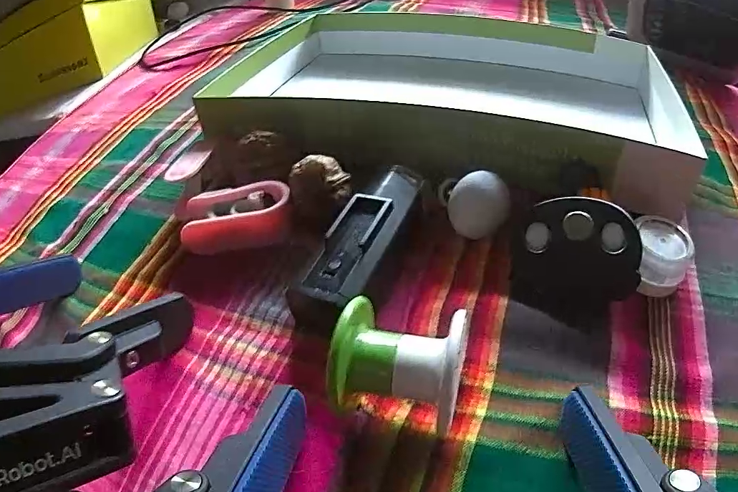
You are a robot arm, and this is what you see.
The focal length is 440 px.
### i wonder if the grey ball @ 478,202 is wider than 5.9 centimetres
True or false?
False

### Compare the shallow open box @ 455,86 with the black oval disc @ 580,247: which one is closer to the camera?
The black oval disc

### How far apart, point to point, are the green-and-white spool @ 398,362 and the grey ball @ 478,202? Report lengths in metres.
0.072 metres

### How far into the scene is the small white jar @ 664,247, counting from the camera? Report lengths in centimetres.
14.0 centimetres

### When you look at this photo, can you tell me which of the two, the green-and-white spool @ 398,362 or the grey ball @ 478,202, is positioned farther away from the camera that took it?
The grey ball

